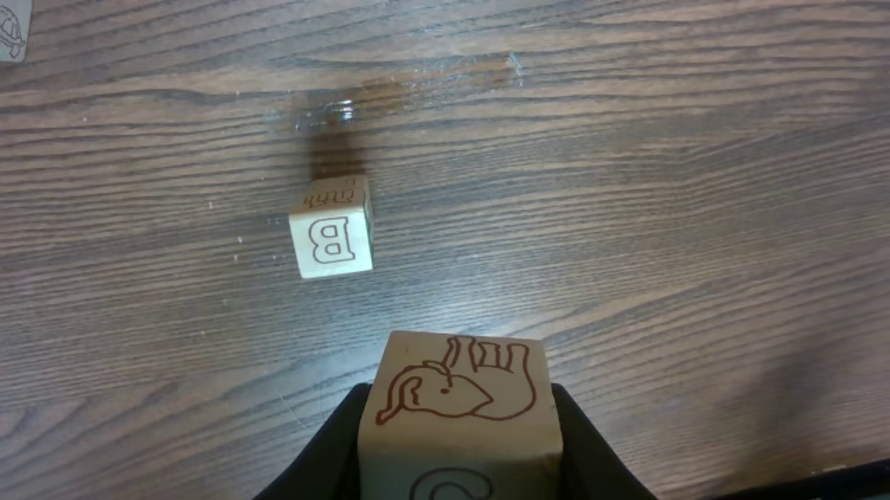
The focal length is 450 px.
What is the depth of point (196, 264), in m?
0.242
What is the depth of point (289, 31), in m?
0.209
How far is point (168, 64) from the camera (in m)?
0.207
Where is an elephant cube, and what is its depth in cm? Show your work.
Location: (459, 429)
Opposite edges: (363, 415), (556, 415)
Span in the image = 556 − 363 = 193 px
True span ≈ 3.3 cm
Distance from the camera = focal length × true span / span in the image = 450 × 3.3 / 193 = 7.7 cm
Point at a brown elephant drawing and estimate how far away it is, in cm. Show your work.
Location: (474, 384)
Opposite edges: (392, 381), (530, 376)
Span in the image = √((530 − 392)² + (381 − 376)²) = 138 px
True span ≈ 2.5 cm
Distance from the camera = focal length × true span / span in the image = 450 × 2.5 / 138 = 8.2 cm
